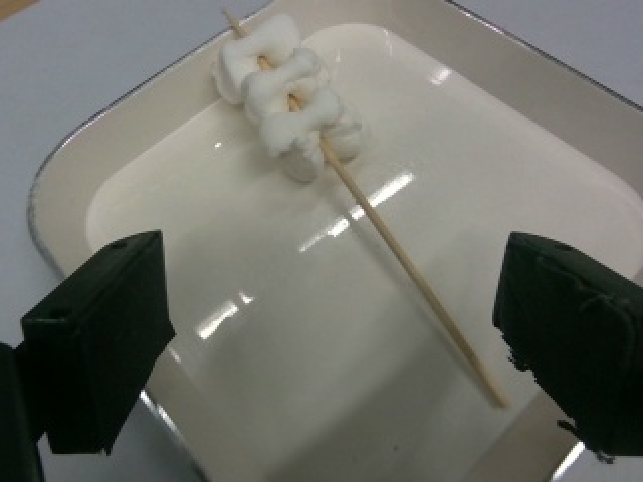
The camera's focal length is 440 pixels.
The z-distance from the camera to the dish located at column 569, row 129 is 143 millimeters.
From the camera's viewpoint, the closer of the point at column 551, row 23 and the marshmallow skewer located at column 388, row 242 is the marshmallow skewer located at column 388, row 242.
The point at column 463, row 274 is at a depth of 128 millimeters.
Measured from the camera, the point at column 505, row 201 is 138 millimeters away.
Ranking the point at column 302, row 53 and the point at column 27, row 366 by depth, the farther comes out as the point at column 302, row 53.
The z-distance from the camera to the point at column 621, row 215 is 134 millimeters.
